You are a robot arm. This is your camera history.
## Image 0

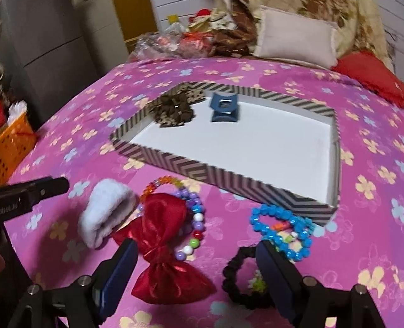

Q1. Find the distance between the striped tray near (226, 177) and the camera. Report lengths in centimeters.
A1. 20.3 cm, roughly.

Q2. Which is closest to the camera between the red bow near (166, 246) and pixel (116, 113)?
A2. Closer: the red bow near (166, 246)

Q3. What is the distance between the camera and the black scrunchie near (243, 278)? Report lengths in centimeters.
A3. Somewhere near 14.8 cm.

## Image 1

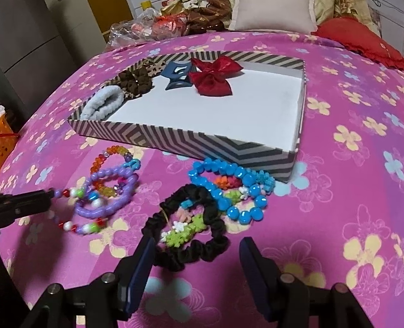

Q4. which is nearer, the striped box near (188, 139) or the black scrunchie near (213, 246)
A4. Looks like the black scrunchie.

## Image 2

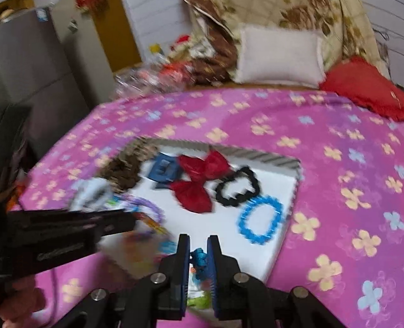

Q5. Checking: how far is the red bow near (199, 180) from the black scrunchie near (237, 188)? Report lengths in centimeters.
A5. They're about 5.5 cm apart.

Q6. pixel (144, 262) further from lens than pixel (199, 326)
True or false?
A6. true

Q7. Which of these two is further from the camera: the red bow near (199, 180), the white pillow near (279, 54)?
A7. The white pillow sits farther back.

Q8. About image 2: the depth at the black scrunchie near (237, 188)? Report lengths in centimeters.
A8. 27.1 cm.

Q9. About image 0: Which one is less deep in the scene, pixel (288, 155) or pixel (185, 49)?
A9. Pixel (288, 155) is closer to the camera.

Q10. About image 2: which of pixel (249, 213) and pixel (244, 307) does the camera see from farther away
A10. The more distant is pixel (249, 213).

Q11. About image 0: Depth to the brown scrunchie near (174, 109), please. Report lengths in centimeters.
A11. Somewhere near 34.0 cm.

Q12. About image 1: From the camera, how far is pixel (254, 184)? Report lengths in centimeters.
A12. Somewhere near 14.0 cm.

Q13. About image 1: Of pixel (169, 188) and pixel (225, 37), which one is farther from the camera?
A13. It would be pixel (225, 37).

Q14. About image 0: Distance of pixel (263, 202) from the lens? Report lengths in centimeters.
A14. Its depth is about 20.0 cm.

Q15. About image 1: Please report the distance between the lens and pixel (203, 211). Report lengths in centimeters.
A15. The depth is 14.7 cm.

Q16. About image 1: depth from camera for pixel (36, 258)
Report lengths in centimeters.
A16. 14.2 cm or so.

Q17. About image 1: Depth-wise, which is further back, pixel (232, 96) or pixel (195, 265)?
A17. The more distant is pixel (232, 96).

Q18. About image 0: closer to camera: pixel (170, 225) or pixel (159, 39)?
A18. Pixel (170, 225) is closer to the camera.

